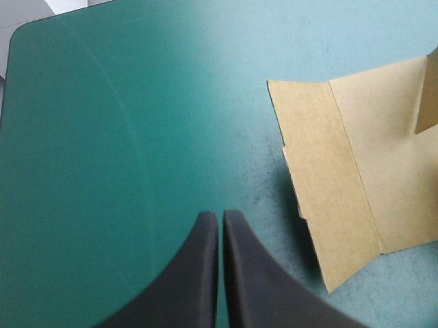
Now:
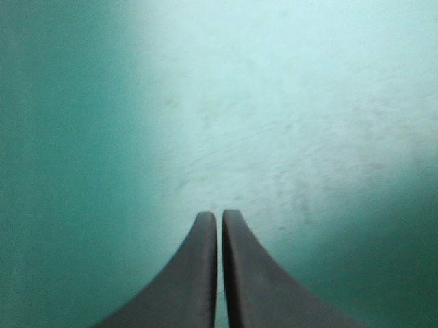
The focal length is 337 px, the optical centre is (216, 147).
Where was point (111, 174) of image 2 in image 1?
[203, 196]
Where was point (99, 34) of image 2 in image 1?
[181, 87]
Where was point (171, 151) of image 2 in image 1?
[245, 174]
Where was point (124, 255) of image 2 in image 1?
hidden
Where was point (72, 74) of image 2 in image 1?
[166, 122]
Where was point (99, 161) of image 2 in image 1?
[193, 187]
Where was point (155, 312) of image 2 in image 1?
on the gripper
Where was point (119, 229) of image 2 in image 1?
hidden
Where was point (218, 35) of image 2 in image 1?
[273, 72]
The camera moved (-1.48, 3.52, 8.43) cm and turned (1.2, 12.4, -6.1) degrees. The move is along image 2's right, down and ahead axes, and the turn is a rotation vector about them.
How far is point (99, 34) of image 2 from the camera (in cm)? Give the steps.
Same point in image 1: (181, 87)
Lens distortion: small
Without the rotation = (181, 87) rotated by (-1.2, -12.4, 6.1) degrees = (111, 84)
Parallax in y = 84 - 34 = 50 px
Pixels from centre = 84 - 147 = -63 px
Depth = (focal length * move down - pixels from centre * move ahead) / parallax = (337 * 3.52 - (-63) * 8.43) / 50 = (1186.24 - (-531.09)) / 50 = 1717.33 / 50 = 34.3 cm
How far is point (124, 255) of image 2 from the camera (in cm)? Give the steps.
Same point in image 1: hidden, so can't triangulate
Depth ~ 26.2 cm
